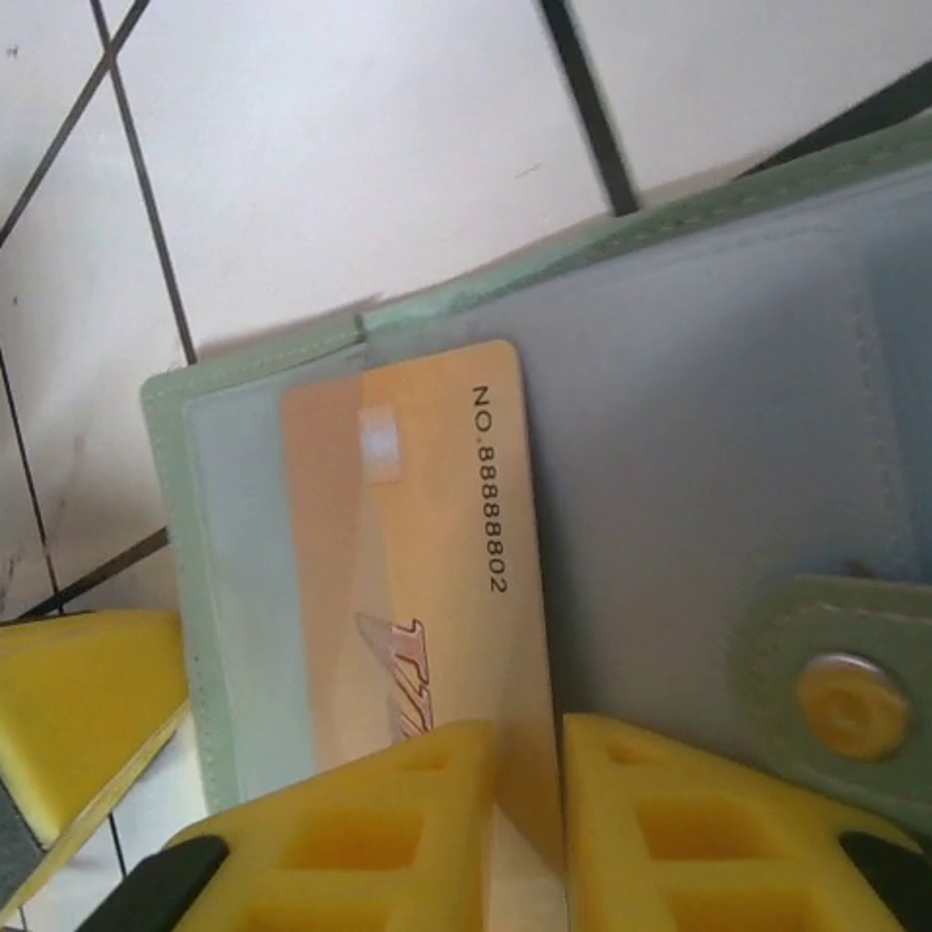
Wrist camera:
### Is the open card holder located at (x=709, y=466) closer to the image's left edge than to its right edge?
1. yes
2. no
2. no

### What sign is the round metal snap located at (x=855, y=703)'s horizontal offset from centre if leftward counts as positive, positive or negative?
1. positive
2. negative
2. negative

